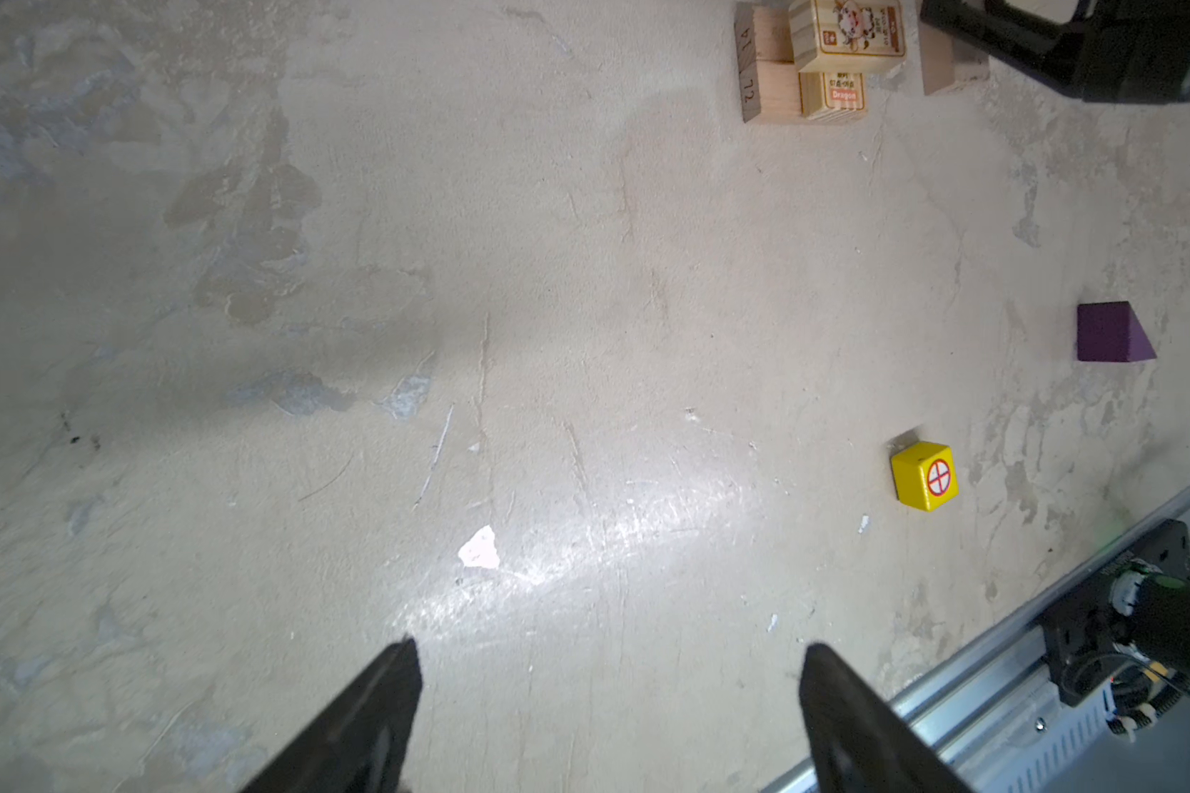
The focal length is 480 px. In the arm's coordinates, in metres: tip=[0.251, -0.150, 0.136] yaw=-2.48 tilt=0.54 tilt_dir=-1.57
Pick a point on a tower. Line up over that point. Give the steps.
Tower: at (820, 48)
Where the gripper would land: (504, 459)
Offset right in the image ≈ 0.137 m
Offset up in the image ≈ 0.173 m
Image right, in the arm's axes = (cos(yaw), sin(yaw)) = (cos(-2.48), sin(-2.48)) = (-0.789, -0.614)
Image up, in the arm's axes = (-sin(yaw), cos(yaw)) = (0.614, -0.789)
Move = offset right × image right + offset up × image up = 0.137 × (-0.789, -0.614) + 0.173 × (0.614, -0.789) = (-0.002, -0.221) m
Target = tip + move = (0.251, -0.150) + (-0.002, -0.221) = (0.249, -0.371) m
Length of the move = √((-0.002)² + (-0.221)²) = 0.221 m
Lined up before the move (within 0.02 m)? 0.221 ≥ 0.02, so no
